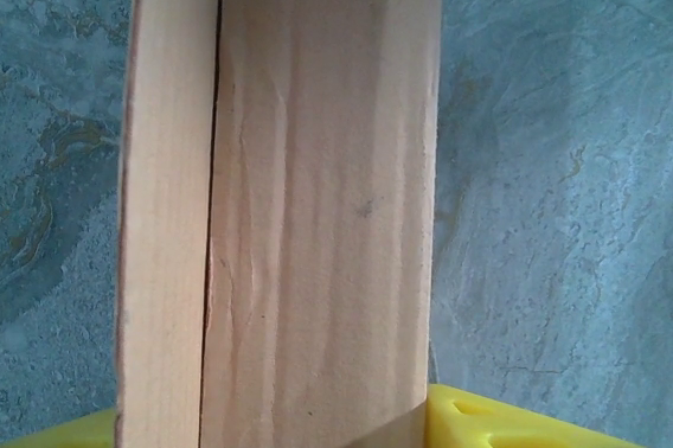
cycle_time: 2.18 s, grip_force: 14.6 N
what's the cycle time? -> 2.18 s
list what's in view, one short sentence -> A creased brown cardboard object, a grey-blue stone-look surface and parts of a yellow gripper.
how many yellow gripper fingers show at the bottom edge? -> two
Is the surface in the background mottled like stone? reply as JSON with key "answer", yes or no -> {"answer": "yes"}
